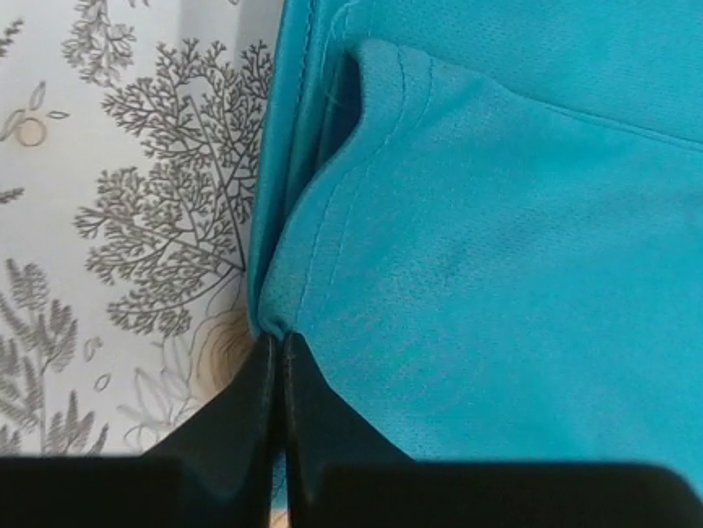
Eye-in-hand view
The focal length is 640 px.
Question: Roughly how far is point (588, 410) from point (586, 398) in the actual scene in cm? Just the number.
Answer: 0.4

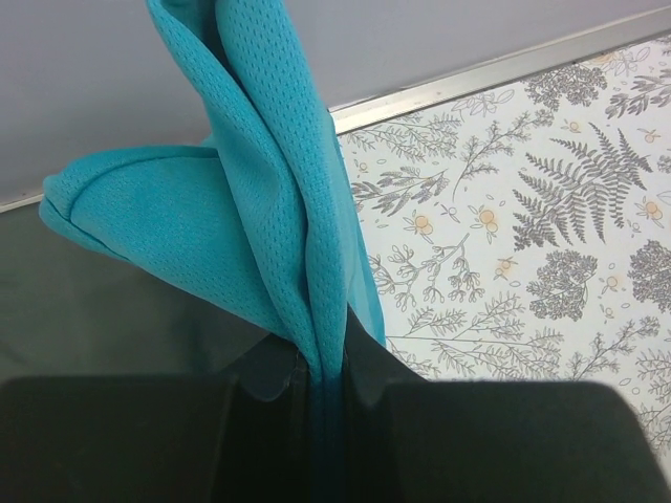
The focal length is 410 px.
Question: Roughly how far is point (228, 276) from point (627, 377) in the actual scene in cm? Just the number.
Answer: 37.3

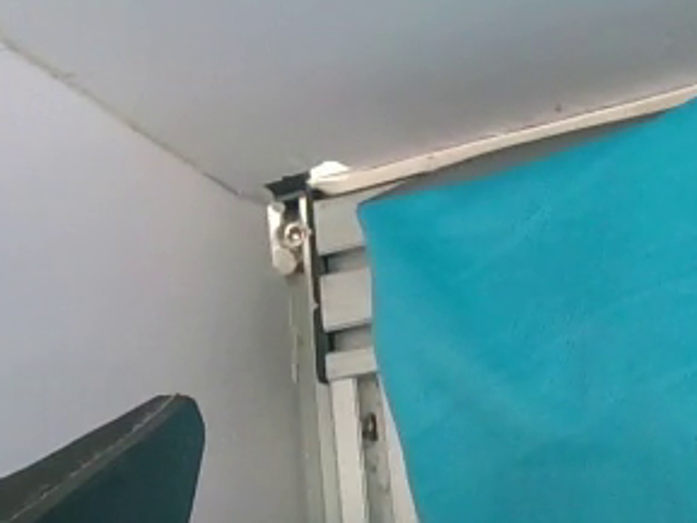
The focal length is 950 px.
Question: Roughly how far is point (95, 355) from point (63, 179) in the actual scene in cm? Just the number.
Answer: 4.7

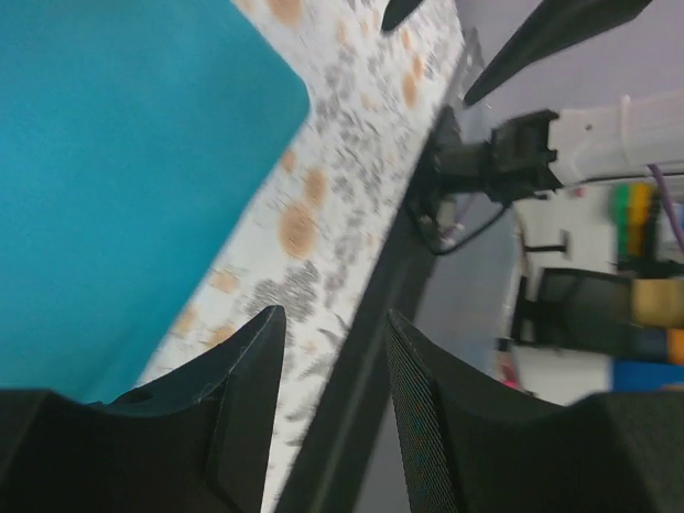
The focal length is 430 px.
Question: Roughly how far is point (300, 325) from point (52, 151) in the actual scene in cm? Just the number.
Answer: 20.0

